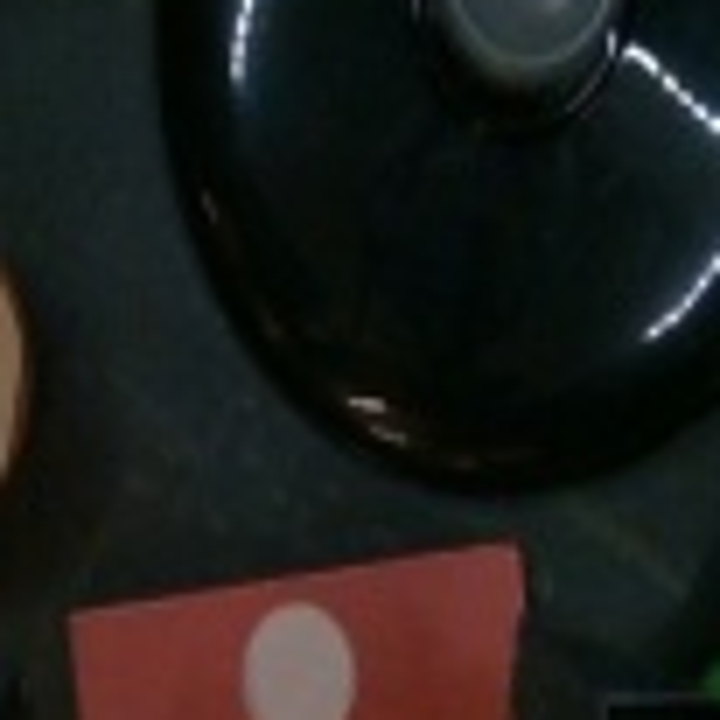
[request] From the viewpoint of this shot, is the knob at pixel <513, 59> under 7 centimeters away? True or false?
[reply] False.
[request] Distance of the spot at pixel <122, 73> from the lens?
[reply] ~19.6 centimeters.
[request] How far is the spot at pixel <534, 408> from where the picture was taken?
[reply] ~18.1 centimeters.
[request] Could you check if the spot at pixel <583, 548> is closer to the camera than 30 centimeters? True or false?
[reply] True.
[request] Depth of the spot at pixel <667, 3> from the viewer?
[reply] ~18.2 centimeters.
[request] Work out how far the spot at pixel <702, 17> is from the camera's viewpoint.
[reply] ~18.2 centimeters.
[request] Depth to the spot at pixel <422, 450>, please.
[reply] ~18.5 centimeters.
[request] Does the spot at pixel <220, 394> fall at a range of less than 26 centimeters from the camera? True or false?
[reply] True.
